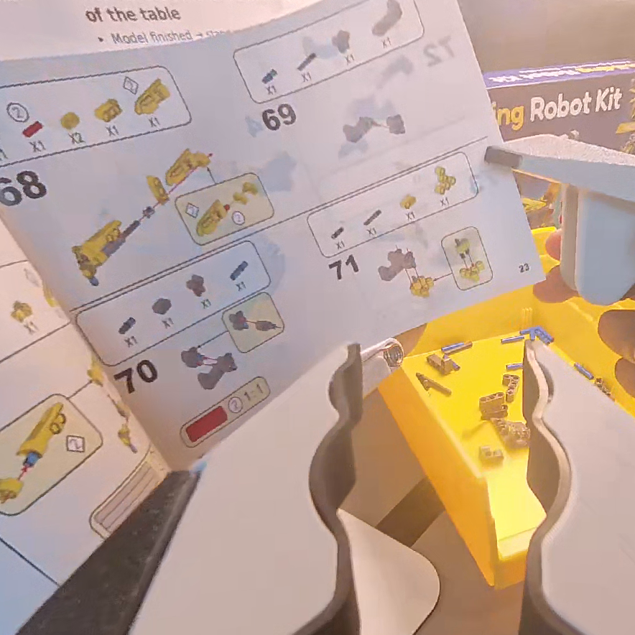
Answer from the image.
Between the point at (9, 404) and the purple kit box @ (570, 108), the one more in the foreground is the point at (9, 404).
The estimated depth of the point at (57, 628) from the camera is 0.073 m.
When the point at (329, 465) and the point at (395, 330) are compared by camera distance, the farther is the point at (395, 330).
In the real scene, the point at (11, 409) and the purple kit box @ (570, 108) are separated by 0.504 m, point to point.
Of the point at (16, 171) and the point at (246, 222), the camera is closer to the point at (16, 171).
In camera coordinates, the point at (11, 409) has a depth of 0.151 m.
